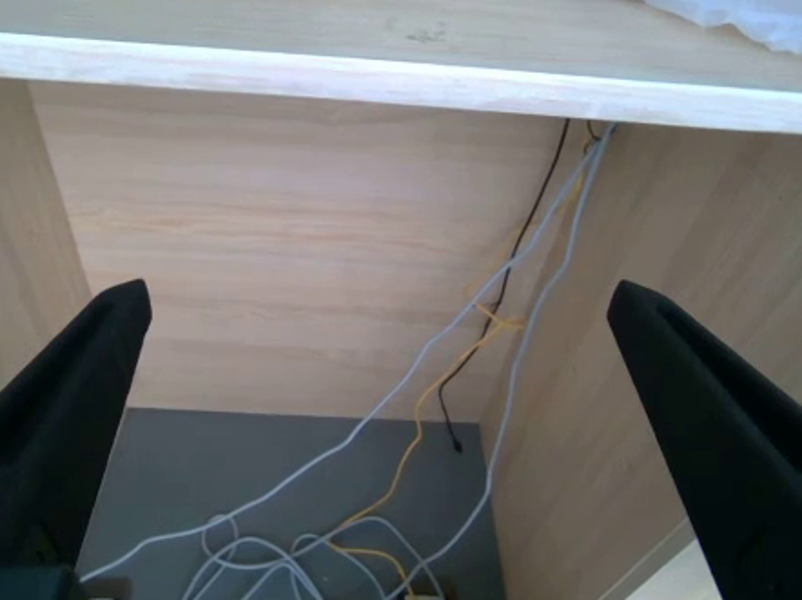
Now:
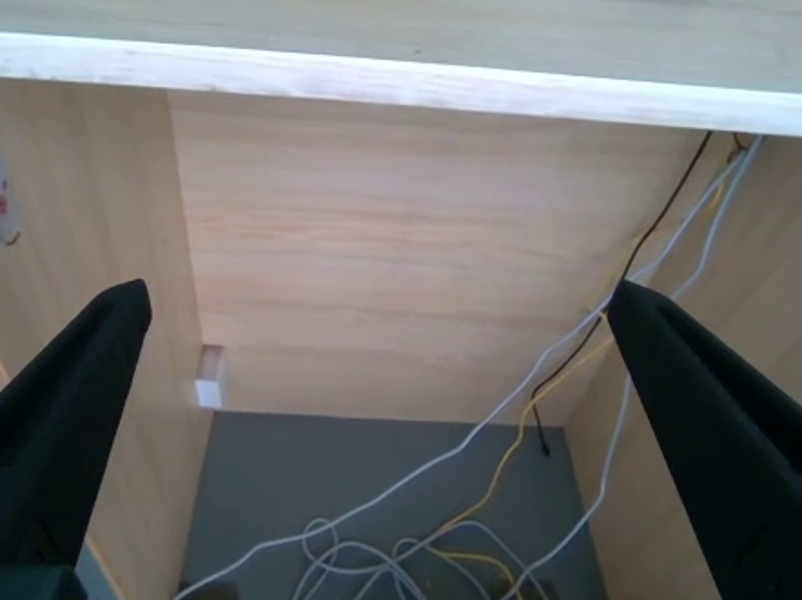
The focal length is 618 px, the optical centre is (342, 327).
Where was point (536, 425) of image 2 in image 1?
[444, 421]
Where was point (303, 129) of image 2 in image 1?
[167, 121]
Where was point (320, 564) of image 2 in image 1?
[216, 560]
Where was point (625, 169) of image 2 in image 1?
[493, 161]
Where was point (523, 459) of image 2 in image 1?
[431, 455]
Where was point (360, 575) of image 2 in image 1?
[255, 571]
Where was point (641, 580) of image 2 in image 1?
[528, 575]
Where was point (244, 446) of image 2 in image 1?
[152, 442]
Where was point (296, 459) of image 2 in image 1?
[204, 454]
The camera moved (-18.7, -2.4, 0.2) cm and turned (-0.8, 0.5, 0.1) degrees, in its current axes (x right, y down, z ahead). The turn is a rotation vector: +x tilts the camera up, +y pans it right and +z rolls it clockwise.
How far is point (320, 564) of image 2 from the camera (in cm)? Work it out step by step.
Same point in image 1: (216, 560)
Lens distortion: small
Corrected for the turn = (216, 560) rotated by (0.8, -0.5, -0.1) degrees = (211, 551)
Disparity in x = 211 − 320 = -109 px
Pixels from centre = 211 − 342 = -131 px
Depth = (focal length × move right − pixels from centre × move ahead) / disparity = (618 × (-18.7) − (-131) × 0.2) / (-109) = (-11556.6 − (-26.2)) / (-109) = -11530.4 / (-109) = 105.8 cm
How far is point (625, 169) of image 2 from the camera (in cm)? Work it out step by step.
Same point in image 1: (493, 161)
Lens distortion: small
Corrected for the turn = (493, 161) rotated by (0.8, -0.5, -0.1) degrees = (488, 152)
Disparity in x = 488 − 625 = -137 px
Pixels from centre = 488 − 342 = 146 px
Depth = (focal length × move right − pixels from centre × move ahead) / disparity = (618 × (-18.7) − 146 × 0.2) / (-137) = (-11556.6 − 29.2) / (-137) = -11585.8 / (-137) = 84.6 cm
